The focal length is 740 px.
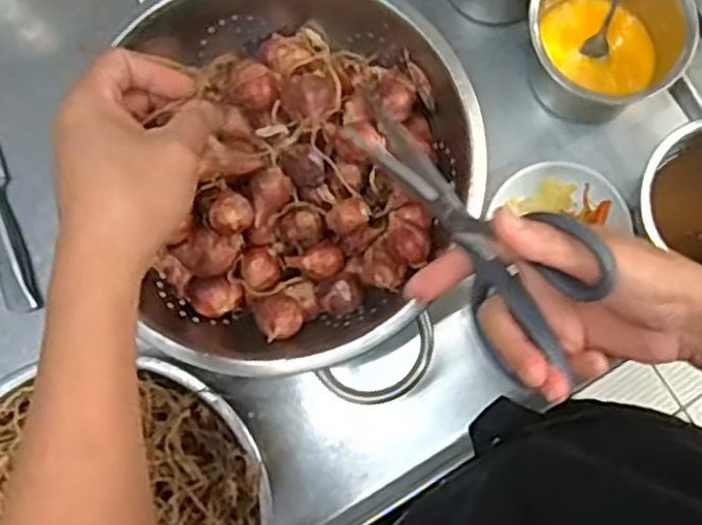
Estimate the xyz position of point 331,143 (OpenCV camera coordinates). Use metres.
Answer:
(-0.012, -0.082, 0.509)

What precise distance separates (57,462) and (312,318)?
221 mm

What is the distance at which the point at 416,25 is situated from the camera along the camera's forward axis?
0.500 metres

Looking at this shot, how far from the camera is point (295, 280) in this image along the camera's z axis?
20.96 inches

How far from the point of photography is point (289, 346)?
528 mm

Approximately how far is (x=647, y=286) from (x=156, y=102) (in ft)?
0.963

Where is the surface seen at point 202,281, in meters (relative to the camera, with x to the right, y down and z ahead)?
(-0.097, 0.011, 0.516)

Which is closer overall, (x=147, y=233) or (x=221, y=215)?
(x=147, y=233)

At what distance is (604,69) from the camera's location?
0.561 meters

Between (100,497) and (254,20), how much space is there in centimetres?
35.4

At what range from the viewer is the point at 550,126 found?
0.585m

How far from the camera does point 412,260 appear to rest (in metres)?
0.494

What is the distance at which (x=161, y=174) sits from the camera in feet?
1.273

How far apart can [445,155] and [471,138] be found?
4.1 cm

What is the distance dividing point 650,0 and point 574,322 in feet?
0.980

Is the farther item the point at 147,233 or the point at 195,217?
the point at 195,217

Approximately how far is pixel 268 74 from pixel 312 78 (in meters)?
0.034

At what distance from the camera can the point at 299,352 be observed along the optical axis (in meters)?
0.528

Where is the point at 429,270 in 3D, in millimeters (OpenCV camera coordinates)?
(45, 4, 410)

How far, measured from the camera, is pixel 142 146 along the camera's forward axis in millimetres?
387
